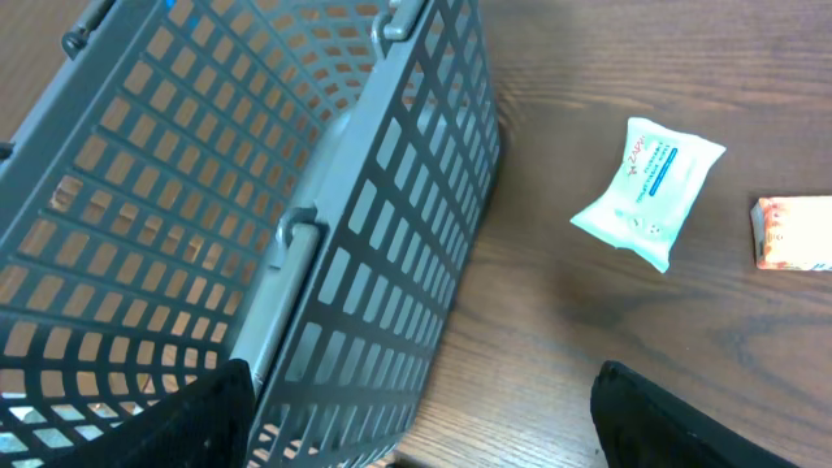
[request] Please find the distance between the orange snack packet and the gripper's fingertips. Measure in cm. Round it. Number only.
[reply] 36
